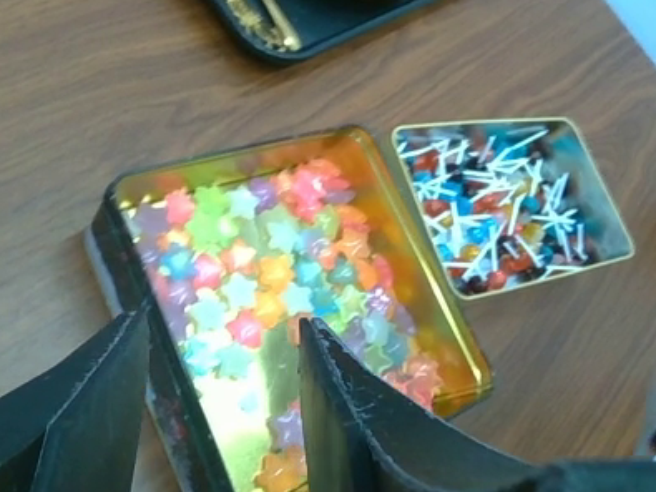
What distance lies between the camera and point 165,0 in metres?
0.411

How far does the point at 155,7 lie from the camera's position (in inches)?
15.96

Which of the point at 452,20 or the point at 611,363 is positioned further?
the point at 452,20

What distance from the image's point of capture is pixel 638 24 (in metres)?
0.772

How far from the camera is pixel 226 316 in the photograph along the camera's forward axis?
0.346 m

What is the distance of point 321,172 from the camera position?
409mm

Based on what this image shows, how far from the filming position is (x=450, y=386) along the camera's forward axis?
385 millimetres

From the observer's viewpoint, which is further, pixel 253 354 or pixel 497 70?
pixel 497 70

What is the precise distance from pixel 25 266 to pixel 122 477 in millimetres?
221

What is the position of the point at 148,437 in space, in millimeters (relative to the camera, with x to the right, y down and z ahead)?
(-87, 92, 307)

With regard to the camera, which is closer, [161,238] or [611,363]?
[161,238]

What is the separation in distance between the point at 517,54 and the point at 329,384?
56.9cm

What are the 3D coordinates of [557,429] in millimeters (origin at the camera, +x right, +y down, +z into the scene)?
(152, 122, 455)

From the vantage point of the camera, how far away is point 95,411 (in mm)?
93

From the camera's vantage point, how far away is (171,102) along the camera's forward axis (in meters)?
0.385

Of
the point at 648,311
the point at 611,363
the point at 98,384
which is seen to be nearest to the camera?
the point at 98,384

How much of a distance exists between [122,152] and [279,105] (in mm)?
120

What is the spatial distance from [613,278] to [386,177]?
0.860ft

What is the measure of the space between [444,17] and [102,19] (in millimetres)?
310

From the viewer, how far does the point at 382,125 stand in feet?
1.561

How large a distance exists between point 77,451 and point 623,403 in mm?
493

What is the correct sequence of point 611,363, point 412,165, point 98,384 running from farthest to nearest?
point 611,363
point 412,165
point 98,384

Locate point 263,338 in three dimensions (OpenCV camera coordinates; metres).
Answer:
(-0.036, 0.050, 0.353)
